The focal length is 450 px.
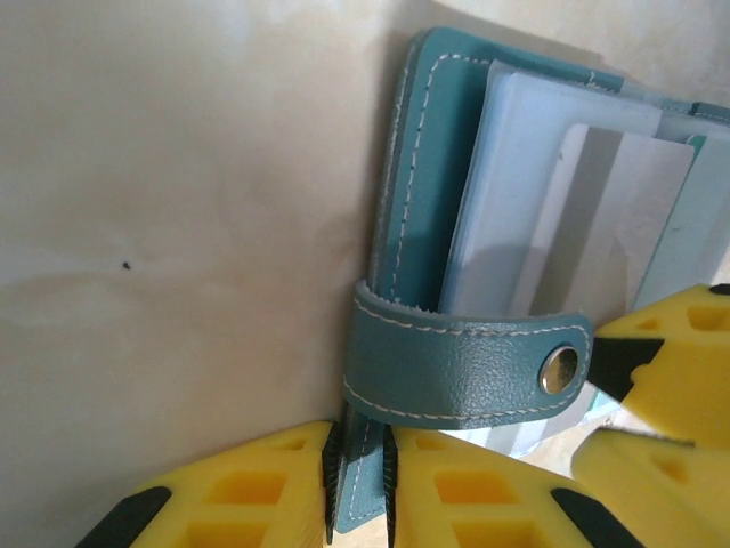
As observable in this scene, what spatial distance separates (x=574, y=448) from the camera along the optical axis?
183 millimetres

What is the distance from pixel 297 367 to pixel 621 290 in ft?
0.31

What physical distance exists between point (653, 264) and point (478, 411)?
89 millimetres

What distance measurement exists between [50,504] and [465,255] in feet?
0.24

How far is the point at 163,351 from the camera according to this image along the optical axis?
0.07 m

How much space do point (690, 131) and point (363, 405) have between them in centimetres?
10.8

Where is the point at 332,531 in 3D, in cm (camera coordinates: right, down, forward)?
(-0.6, 5.7, 9.9)

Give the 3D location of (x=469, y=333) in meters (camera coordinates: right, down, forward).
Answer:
(0.018, 0.009, 0.071)

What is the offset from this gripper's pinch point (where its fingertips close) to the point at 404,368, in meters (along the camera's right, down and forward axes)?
(0.007, -0.020, -0.022)

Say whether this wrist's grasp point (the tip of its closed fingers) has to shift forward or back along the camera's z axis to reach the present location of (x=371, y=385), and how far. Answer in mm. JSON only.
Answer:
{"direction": "back", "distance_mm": 19}

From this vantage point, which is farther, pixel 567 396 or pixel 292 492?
pixel 567 396

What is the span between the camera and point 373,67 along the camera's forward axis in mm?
68

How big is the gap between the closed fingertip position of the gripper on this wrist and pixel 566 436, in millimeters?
115

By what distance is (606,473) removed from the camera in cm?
8.8

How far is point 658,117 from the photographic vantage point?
100 millimetres

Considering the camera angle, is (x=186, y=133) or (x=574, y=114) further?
(x=574, y=114)

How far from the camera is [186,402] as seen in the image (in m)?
0.07

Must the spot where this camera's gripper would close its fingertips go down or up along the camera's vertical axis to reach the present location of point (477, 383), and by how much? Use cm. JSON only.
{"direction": "up", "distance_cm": 1.7}

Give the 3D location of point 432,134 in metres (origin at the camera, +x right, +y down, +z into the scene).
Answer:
(0.012, -0.023, 0.071)

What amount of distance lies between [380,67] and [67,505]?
80 mm

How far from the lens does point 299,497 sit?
0.06 meters

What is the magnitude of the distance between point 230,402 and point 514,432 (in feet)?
0.25

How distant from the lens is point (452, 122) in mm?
72

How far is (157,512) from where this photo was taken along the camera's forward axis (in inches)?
2.30
